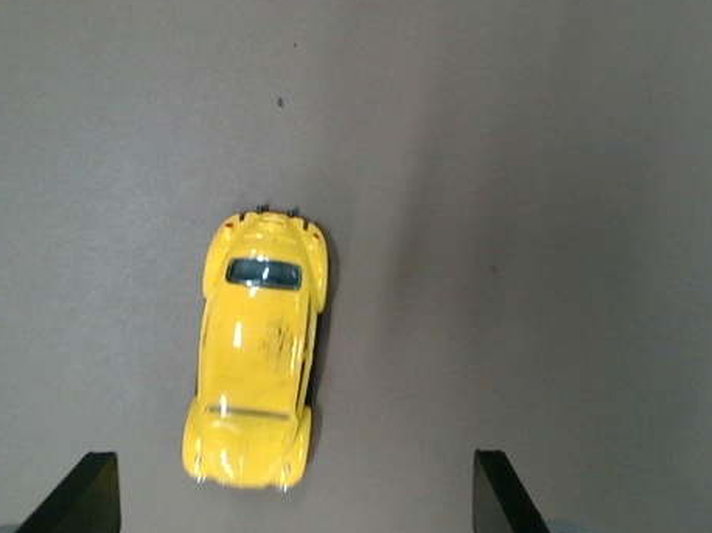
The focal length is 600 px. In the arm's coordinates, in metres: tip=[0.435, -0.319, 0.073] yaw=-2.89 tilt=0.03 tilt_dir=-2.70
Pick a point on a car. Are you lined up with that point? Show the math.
Car: pixel (257, 350)
Going straight down, the gripper lands at: (302, 401)
Error right in the picture ≈ -0.015 m
Error up in the picture ≈ 0.019 m
Picture right, in the arm's axes = (cos(yaw), sin(yaw)) = (cos(-2.89), sin(-2.89)) = (-0.969, -0.249)
Picture up, in the arm's axes = (-sin(yaw), cos(yaw)) = (0.249, -0.969)
Move = error right × picture right + error up × picture up = -0.015 × (-0.969, -0.249) + 0.019 × (0.249, -0.969) = (0.019, -0.015) m
Target = tip + move = (0.435, -0.319) + (0.019, -0.015) = (0.454, -0.334) m
Distance to move = √(0.019² + (-0.015)²) = 0.024 m
Lined up (within 0.02 m)? 0.024 ≥ 0.02, so no
